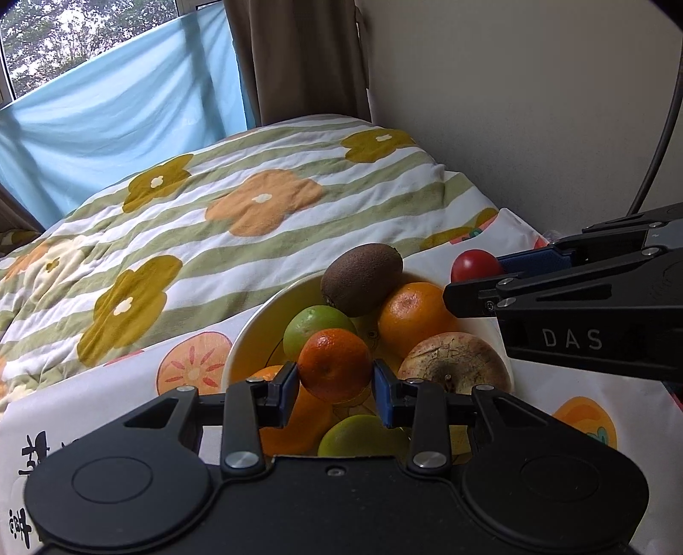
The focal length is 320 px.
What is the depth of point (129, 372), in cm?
25.7
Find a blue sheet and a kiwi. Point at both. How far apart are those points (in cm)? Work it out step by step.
Blue sheet: pixel (160, 97), depth ≈ 102.0 cm
Kiwi: pixel (361, 278), depth ≈ 22.8 cm
Difference across the image ≈ 115.0 cm
Depth difference = 102.0 - 22.8 = 79.2 cm
Distance = √(difference across the image² + depth difference²) = √(115.0² + 79.2²) = 139.6 cm
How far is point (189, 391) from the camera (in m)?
0.10
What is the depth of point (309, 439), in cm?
17.3
